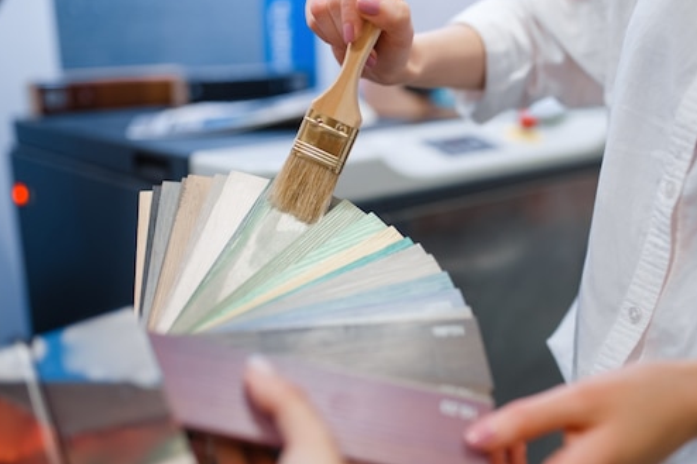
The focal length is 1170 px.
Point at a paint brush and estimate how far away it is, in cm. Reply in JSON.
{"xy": [329, 123], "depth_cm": 82.3}
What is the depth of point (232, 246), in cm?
74.8
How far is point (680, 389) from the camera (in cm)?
70.6
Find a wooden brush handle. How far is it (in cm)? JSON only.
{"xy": [357, 55], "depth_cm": 84.3}
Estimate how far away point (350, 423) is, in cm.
63.6
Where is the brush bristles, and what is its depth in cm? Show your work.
Position in the image: (304, 188)
Edges: (297, 154), (311, 222)
Apparent span = sqrt((311 - 297)^2 + (222 - 154)^2) = 69 px
Actual span: about 4.8 cm
Distance = focal length * actual span / apparent span = 1170 * 4.8 / 69 = 81.4 cm
